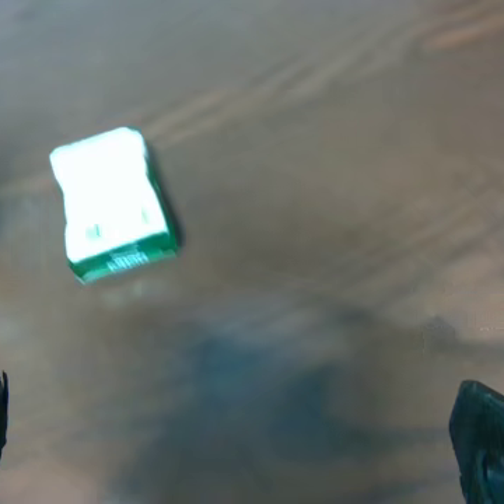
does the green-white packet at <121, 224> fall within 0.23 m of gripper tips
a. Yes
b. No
a
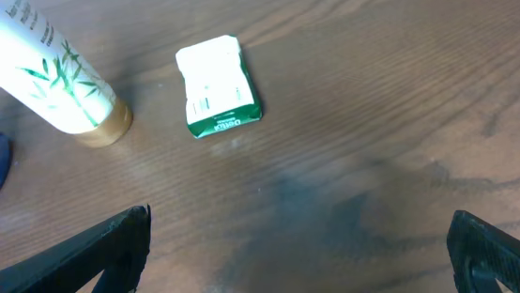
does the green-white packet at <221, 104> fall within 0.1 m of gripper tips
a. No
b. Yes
a
